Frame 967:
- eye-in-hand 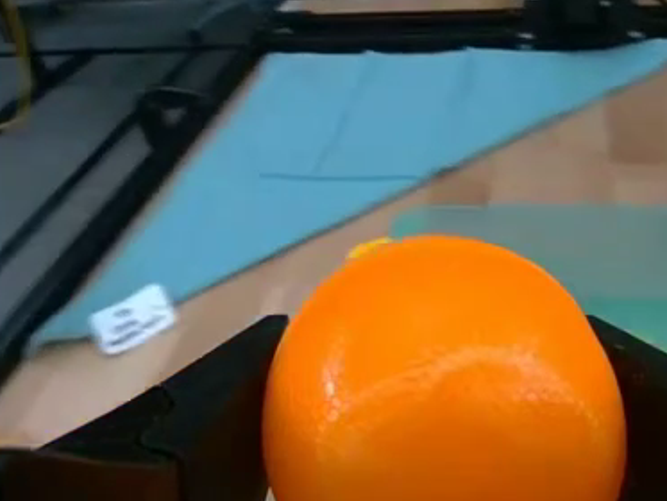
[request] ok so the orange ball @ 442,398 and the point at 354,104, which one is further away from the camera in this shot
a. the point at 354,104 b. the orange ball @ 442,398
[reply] a
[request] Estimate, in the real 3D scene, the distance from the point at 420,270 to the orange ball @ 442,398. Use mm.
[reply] 19 mm
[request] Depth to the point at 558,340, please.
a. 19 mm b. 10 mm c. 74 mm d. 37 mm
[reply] c
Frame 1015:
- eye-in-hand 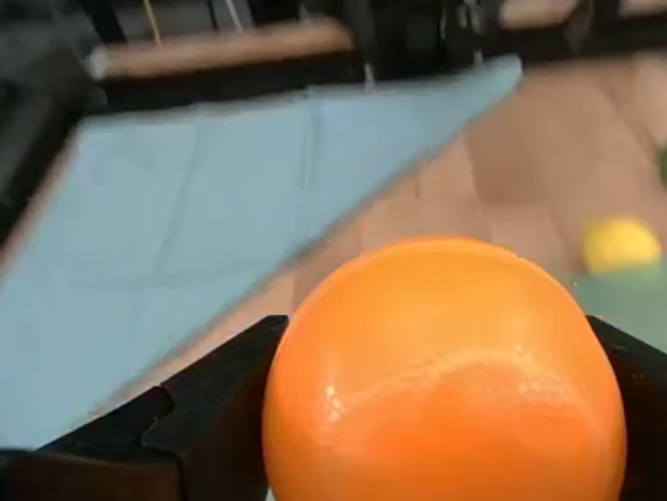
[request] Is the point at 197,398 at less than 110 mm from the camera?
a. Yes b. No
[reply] a
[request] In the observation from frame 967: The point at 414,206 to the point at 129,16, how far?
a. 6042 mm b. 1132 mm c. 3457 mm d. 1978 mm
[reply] c
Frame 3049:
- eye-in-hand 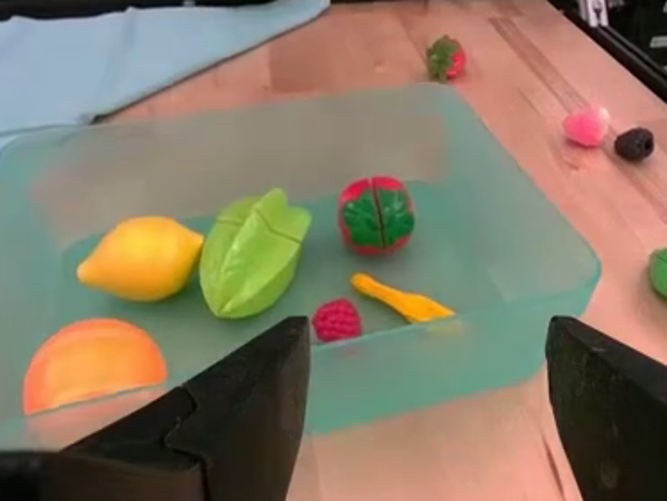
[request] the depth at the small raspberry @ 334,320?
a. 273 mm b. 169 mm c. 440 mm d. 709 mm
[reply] a
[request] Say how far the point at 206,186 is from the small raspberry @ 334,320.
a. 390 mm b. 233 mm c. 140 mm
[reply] c
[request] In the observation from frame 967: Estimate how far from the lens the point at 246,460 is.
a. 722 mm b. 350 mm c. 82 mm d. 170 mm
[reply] c
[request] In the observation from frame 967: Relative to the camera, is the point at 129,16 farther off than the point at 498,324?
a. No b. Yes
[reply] b
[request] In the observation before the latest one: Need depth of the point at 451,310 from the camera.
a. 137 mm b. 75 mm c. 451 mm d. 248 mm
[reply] b
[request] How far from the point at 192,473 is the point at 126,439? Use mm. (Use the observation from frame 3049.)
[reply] 11 mm
